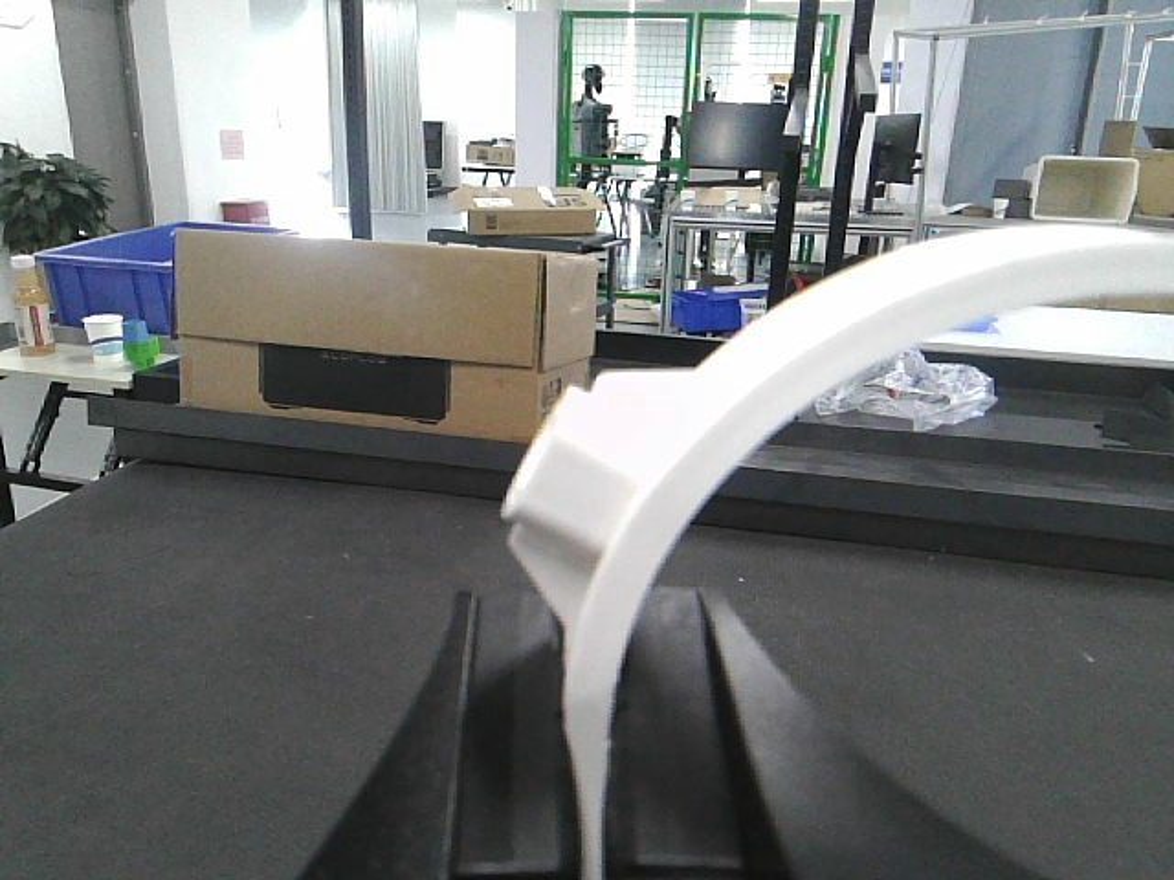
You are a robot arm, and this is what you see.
the cardboard box width estimate (centimetres): 21.6
further back: the blue bin or the PVC pipe: blue bin
physical length of the cardboard box (centimetres): 50.2
3D distance between the blue bin and the PVC pipe (centimetres): 186.9
depth reading for the cardboard box (centimetres): 103.8
